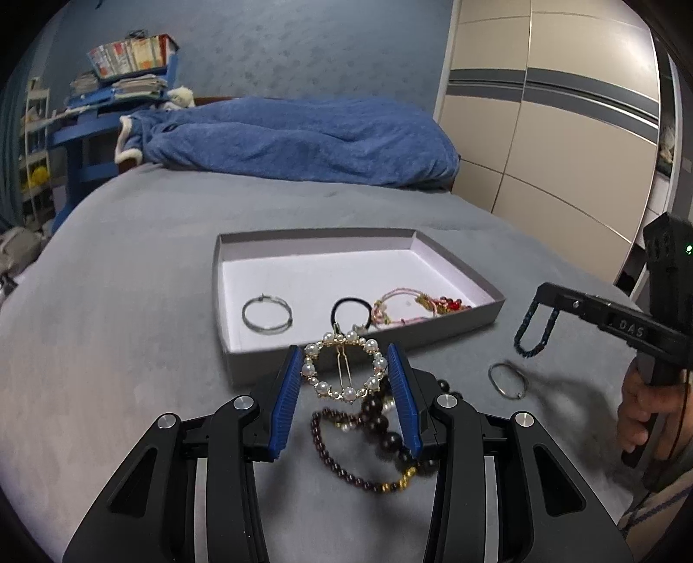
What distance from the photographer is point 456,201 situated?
3.155 feet

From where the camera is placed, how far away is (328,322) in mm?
243

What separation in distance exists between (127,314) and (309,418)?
200mm

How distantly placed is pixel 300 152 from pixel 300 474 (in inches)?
38.18

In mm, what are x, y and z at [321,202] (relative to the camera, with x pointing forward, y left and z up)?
(593, 59, 194)

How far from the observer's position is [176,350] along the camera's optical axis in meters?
0.18

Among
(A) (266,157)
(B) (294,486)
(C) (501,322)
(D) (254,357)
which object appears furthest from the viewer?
(A) (266,157)

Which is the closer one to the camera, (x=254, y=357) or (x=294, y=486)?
(x=294, y=486)

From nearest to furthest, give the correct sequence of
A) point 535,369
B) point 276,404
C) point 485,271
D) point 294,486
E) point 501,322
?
point 276,404 → point 294,486 → point 535,369 → point 501,322 → point 485,271

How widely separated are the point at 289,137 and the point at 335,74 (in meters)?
1.03

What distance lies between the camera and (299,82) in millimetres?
1344

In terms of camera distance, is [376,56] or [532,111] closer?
[532,111]

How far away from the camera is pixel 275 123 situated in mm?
940

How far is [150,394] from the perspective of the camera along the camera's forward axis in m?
0.14

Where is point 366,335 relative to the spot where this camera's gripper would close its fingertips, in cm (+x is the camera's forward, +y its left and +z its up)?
(5.4, -1.4, 0.0)

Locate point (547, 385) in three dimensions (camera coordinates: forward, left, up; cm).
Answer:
(20.4, -20.8, -10.3)

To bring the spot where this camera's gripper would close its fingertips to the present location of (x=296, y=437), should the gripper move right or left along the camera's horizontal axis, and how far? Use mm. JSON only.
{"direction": "left", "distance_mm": 31}

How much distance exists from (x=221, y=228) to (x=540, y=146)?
158.1 centimetres

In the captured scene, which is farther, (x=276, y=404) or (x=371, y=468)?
(x=371, y=468)

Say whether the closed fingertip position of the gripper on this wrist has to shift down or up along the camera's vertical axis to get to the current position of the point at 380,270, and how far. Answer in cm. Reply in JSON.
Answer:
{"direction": "up", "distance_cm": 5.5}

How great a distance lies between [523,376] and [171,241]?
1.566ft

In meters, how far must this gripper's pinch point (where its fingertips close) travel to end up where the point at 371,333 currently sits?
0.06

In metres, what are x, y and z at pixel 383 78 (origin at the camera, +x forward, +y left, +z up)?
(1.485, -0.269, 1.496)

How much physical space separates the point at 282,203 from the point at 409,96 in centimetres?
177.5

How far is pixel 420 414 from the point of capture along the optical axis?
0.07m

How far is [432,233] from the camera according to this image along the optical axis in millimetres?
548

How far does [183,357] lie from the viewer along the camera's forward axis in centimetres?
17.6
